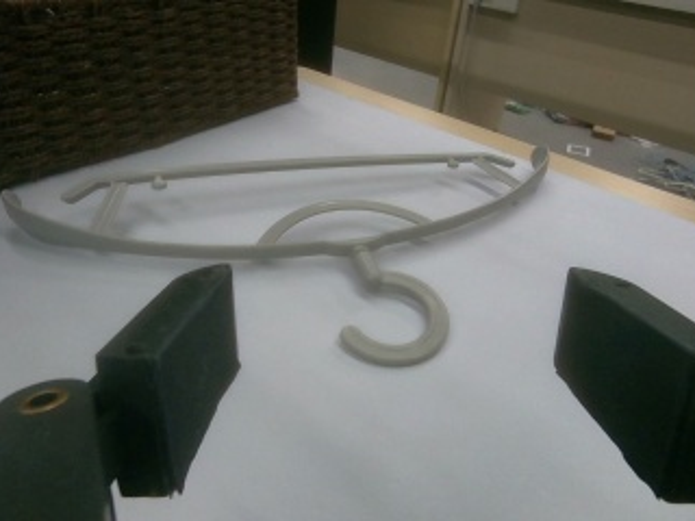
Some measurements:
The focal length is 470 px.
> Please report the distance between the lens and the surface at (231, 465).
0.196 meters
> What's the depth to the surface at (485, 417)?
0.221 meters
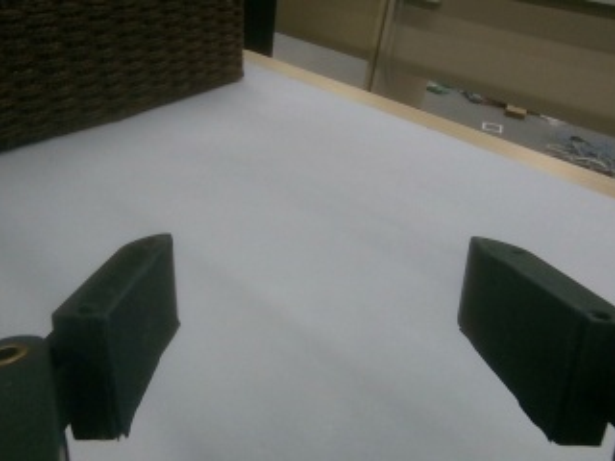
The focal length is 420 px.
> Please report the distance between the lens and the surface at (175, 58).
0.433 meters
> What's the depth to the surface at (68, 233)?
0.271 meters
